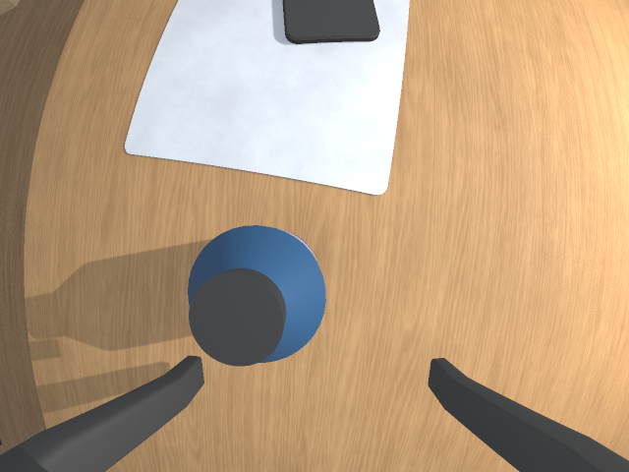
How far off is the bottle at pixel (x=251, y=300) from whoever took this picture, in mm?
The bottle at pixel (x=251, y=300) sits about 91 millimetres away.
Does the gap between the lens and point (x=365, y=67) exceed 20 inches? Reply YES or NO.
NO
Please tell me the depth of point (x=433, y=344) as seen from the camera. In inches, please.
I'd say 8.7 inches.
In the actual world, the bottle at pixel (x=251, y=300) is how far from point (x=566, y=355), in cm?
Somewhere around 31.4 centimetres.
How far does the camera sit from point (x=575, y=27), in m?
Its depth is about 0.225 metres.
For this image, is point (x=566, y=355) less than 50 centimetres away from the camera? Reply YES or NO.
YES
